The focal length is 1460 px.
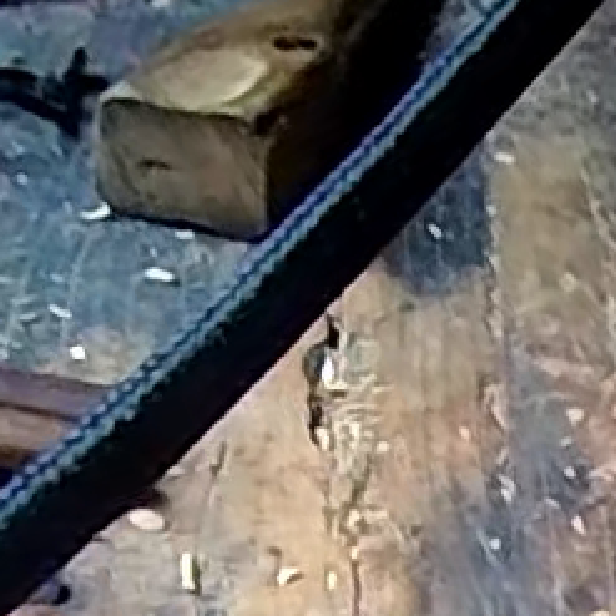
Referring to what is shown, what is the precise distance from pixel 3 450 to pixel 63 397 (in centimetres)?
2.6

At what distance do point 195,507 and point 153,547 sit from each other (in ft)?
0.07

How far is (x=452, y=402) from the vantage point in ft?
1.44

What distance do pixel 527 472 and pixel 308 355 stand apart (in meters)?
0.08

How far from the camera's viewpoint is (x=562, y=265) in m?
0.52

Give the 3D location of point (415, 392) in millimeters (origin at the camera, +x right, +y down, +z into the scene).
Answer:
(32, 26, 441)

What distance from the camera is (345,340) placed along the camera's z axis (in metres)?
0.47

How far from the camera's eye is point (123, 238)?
0.51m

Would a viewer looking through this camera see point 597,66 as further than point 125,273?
Yes

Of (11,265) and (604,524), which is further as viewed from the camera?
(11,265)

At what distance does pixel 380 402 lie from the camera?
1.429 feet

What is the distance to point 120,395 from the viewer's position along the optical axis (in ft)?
1.33

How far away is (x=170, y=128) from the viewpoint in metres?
0.50

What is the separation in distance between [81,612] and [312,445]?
94 millimetres

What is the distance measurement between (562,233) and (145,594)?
0.815 ft

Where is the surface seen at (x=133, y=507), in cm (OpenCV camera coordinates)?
(-4.6, 5.3, 38.2)

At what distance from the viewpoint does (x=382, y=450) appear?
1.365 ft

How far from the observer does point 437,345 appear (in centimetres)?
46.7

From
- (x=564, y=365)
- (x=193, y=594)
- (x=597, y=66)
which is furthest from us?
(x=597, y=66)

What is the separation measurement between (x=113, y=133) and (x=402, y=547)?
0.20m

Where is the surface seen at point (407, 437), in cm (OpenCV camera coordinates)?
(2.9, 3.8, 42.2)

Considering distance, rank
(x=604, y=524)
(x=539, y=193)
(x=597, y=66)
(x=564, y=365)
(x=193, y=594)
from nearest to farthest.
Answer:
(x=193, y=594) → (x=604, y=524) → (x=564, y=365) → (x=539, y=193) → (x=597, y=66)

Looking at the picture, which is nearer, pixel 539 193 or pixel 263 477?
pixel 263 477
